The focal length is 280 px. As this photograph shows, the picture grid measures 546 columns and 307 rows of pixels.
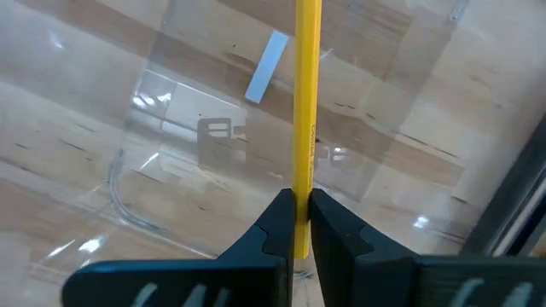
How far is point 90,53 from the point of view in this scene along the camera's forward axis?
0.508 ft

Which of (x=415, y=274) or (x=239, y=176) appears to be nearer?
(x=415, y=274)

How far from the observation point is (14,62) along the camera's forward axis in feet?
0.508

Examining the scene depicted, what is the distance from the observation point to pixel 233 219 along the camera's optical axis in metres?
0.178

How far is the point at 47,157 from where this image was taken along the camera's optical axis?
16.6 cm

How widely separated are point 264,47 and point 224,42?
22 mm

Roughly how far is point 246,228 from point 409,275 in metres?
0.149

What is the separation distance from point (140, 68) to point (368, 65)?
131 mm

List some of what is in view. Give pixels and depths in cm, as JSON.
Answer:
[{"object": "yellow pencil", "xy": [306, 101], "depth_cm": 9.0}]

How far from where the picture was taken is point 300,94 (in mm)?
90

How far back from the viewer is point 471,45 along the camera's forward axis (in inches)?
6.27

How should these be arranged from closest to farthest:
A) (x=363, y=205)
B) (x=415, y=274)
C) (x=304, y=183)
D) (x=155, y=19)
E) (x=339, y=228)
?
(x=415, y=274) → (x=339, y=228) → (x=304, y=183) → (x=155, y=19) → (x=363, y=205)

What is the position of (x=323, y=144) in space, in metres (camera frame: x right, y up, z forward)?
(0.027, 0.006, 0.169)

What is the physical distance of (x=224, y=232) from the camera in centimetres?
18.0

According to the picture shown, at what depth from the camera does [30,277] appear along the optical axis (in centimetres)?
18.2

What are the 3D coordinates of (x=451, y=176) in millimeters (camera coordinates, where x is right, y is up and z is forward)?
(110, -14, 176)

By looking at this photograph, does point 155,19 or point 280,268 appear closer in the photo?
point 280,268

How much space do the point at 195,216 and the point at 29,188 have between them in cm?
10.3
